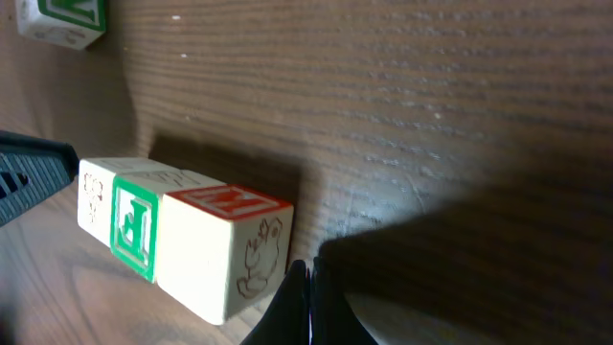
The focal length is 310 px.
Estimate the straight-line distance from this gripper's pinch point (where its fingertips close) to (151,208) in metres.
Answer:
0.052

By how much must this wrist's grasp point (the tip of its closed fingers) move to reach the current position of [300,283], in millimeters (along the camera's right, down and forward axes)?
(-1, -7, -19)

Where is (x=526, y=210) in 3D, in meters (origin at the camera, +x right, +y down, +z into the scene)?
(0.049, 0.009, 0.068)

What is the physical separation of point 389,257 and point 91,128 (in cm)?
18.7

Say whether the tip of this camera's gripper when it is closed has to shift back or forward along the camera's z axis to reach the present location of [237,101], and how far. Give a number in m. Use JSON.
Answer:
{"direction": "forward", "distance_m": 0.020}

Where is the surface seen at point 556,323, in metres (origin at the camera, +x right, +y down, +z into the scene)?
(0.054, 0.033, 0.066)

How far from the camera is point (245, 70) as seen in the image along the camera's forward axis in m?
0.112

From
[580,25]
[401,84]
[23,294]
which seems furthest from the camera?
[23,294]

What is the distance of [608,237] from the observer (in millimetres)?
60

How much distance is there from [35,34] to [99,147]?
6.3 cm

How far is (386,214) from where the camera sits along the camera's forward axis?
85 millimetres

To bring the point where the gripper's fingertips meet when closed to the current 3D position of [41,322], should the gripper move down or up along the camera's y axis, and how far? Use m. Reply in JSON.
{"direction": "down", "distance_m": 0.091}

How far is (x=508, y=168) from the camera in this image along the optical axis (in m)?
0.069

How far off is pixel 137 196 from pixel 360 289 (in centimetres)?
7.6

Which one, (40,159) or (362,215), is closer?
(362,215)

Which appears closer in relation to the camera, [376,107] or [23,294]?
[376,107]

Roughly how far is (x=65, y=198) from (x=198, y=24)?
171mm

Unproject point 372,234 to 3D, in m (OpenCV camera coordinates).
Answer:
(0.019, 0.018, 0.088)

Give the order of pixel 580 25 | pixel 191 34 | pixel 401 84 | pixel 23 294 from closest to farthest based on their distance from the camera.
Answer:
pixel 580 25, pixel 401 84, pixel 191 34, pixel 23 294

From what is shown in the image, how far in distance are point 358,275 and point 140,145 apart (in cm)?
12.4

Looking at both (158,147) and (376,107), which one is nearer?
(376,107)

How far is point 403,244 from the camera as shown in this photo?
8.3 cm

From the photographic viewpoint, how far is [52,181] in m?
0.139

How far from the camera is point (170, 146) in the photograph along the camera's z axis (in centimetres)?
14.0

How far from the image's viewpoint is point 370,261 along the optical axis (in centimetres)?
8.9

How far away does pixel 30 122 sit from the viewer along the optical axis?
0.245m
